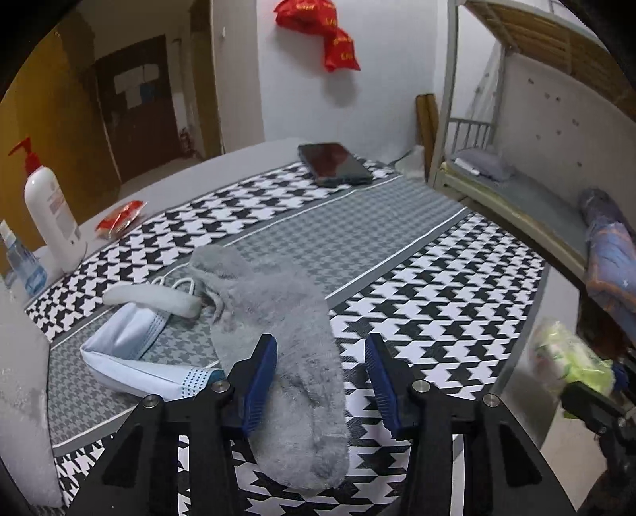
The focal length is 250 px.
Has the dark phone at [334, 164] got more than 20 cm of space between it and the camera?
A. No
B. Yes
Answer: B.
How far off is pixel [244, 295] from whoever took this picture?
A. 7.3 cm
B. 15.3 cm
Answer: B.
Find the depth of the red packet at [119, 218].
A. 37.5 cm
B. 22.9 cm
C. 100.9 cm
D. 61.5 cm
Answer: B.
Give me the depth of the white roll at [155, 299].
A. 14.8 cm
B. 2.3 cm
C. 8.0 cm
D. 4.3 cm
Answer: A.
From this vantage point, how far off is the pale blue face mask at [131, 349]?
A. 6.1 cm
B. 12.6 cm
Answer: B.
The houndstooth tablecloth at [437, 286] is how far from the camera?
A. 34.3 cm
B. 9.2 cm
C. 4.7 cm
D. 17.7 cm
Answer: D.
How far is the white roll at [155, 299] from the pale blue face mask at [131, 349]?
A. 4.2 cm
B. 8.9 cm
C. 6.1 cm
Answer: A.
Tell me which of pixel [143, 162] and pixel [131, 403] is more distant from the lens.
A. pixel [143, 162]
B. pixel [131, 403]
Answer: A.
